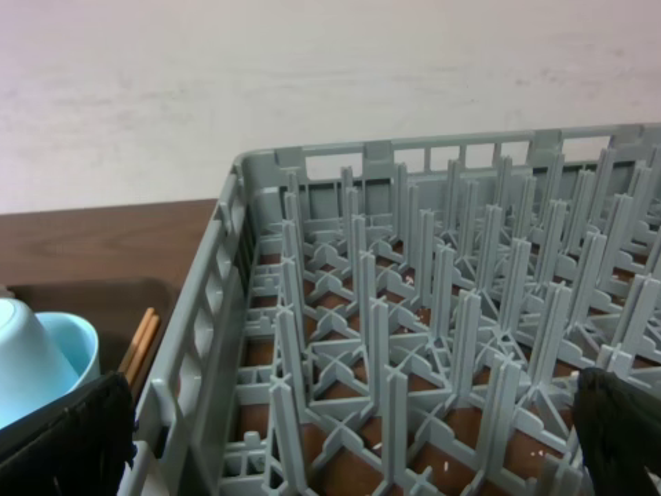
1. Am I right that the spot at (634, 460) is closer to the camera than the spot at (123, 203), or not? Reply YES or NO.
YES
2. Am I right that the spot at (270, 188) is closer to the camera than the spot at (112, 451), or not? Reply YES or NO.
NO
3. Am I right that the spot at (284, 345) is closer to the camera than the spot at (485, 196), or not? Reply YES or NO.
YES
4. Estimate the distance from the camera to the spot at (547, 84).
0.551m
